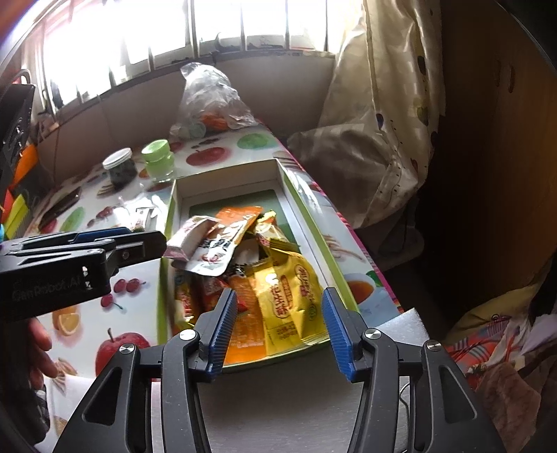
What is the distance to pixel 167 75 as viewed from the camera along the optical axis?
1.409ft

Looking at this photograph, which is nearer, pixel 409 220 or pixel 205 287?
pixel 205 287

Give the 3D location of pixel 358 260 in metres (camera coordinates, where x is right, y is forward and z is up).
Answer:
(0.083, 0.210, -0.024)

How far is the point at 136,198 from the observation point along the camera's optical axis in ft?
1.020

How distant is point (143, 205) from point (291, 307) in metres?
0.295

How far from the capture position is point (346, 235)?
0.234 m

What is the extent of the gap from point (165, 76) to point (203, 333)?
0.686 meters

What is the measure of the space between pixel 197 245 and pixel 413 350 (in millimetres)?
185

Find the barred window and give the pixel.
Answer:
(222, 31)

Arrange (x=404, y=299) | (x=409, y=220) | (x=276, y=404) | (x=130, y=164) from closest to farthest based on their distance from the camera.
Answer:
(x=276, y=404), (x=130, y=164), (x=409, y=220), (x=404, y=299)

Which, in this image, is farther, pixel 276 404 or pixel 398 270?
pixel 398 270

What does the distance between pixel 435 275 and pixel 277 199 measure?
2.554ft

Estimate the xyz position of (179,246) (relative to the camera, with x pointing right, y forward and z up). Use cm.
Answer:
(-8.4, 17.0, -0.8)

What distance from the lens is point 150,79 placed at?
1.372 feet

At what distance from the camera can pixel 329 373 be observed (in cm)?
13.2

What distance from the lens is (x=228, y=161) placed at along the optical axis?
0.370 metres

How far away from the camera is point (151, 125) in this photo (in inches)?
19.93

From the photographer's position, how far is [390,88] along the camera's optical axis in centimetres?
39.6
